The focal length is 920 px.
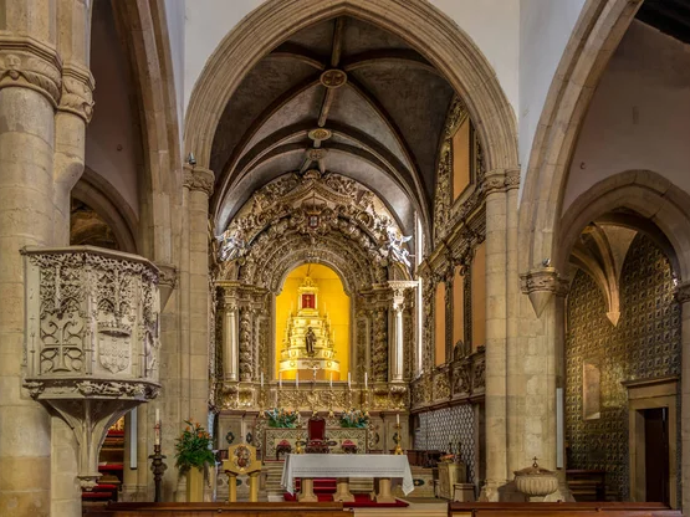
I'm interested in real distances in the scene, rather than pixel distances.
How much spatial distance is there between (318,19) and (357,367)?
1319cm

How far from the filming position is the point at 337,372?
25848 millimetres

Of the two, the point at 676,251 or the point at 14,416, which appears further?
the point at 676,251

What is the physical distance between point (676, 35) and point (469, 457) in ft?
27.0

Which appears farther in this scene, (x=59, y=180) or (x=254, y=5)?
(x=254, y=5)

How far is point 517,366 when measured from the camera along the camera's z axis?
517 inches

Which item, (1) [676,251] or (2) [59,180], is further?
(1) [676,251]

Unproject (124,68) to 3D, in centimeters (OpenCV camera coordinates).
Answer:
(-296, -255, 1243)

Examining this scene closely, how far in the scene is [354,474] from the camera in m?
13.8

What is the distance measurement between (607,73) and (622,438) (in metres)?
7.42

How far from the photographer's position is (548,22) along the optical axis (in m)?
12.8

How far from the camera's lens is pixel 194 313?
12.8m

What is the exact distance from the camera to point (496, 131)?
1397 cm

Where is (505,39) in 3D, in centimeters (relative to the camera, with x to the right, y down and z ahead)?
(247, -338, 1414)

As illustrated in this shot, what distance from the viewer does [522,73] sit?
13.8 m

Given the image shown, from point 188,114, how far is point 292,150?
1051 cm

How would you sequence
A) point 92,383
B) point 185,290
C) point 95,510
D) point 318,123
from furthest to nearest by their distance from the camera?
point 318,123 → point 185,290 → point 95,510 → point 92,383

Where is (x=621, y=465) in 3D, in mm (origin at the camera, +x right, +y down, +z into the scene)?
(5309, 3982, 17628)

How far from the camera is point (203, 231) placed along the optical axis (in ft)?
42.3

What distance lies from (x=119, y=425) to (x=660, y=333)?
41.3ft

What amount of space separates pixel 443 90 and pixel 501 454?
9.25 meters

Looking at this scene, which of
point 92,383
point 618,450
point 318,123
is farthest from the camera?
point 318,123

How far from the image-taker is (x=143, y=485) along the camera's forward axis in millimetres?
12141
